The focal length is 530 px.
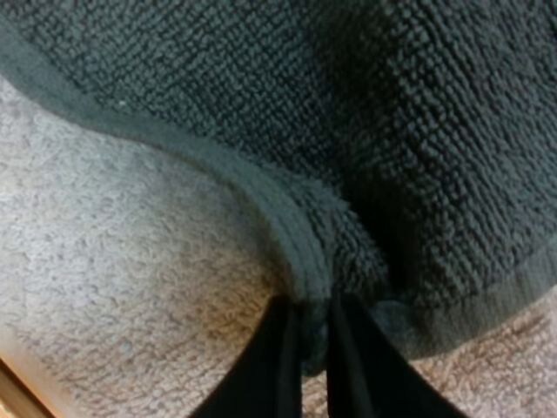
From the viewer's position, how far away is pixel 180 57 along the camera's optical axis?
134mm

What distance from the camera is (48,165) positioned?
116mm

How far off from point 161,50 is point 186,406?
0.288 ft

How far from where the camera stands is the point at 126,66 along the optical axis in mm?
135

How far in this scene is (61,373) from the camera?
0.127 metres

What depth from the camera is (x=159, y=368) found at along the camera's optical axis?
0.126 m

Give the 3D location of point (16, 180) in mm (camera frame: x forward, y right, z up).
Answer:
(117, -59, 8)

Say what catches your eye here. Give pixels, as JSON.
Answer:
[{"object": "rolled hem", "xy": [296, 245]}]

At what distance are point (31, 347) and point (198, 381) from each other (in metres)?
0.040

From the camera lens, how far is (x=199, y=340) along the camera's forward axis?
0.406 feet

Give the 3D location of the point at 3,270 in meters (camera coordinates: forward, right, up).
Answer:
(0.121, -0.064, -0.012)

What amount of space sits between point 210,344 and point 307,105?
0.063 meters

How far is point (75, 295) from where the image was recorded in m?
0.123

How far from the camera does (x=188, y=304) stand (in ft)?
0.400
